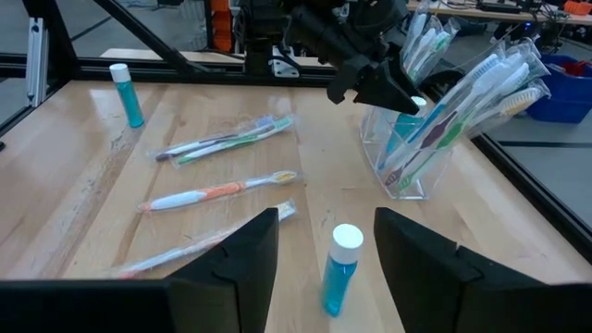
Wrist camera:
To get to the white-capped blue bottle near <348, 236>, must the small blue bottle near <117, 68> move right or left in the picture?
right

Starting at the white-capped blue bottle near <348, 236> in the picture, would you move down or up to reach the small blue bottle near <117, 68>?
up

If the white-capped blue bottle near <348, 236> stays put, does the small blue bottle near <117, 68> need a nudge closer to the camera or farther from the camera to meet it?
closer

